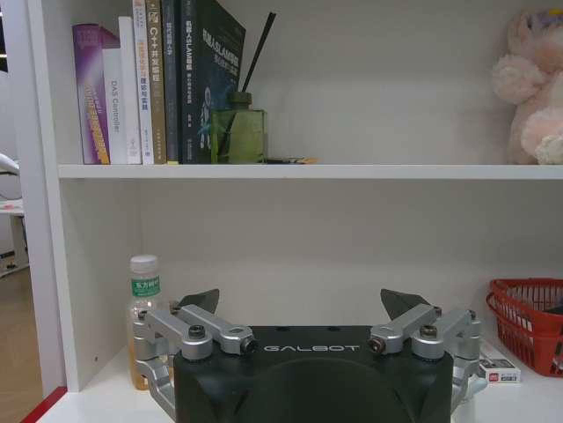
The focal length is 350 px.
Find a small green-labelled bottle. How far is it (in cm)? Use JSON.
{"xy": [239, 134], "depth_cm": 57.6}
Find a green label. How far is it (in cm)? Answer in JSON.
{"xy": [142, 286], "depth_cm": 52.7}
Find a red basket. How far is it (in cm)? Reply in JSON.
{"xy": [530, 332], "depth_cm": 57.2}
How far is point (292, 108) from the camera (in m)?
0.689
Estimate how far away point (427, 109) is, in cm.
67.6
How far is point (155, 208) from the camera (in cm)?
73.2
